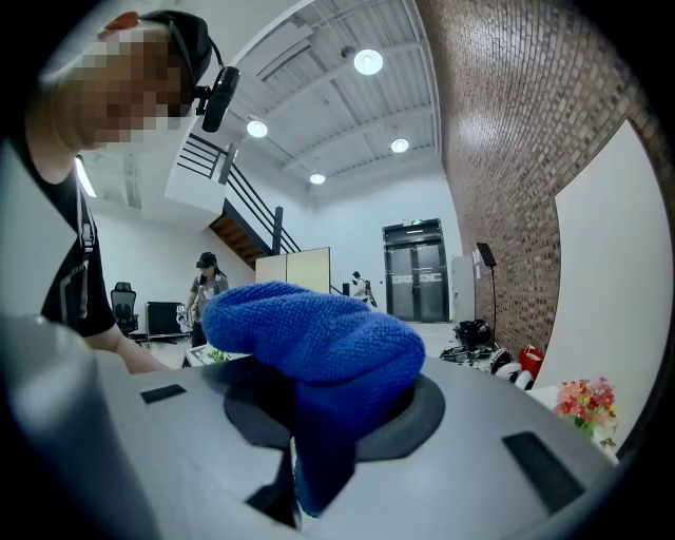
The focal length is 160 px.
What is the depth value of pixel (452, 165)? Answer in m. 3.338 meters
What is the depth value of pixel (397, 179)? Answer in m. 5.253 meters
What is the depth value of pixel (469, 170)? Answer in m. 2.366 meters
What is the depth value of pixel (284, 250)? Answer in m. 4.309 meters
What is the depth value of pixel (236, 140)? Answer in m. 3.845 meters
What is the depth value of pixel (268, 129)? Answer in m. 3.931 meters
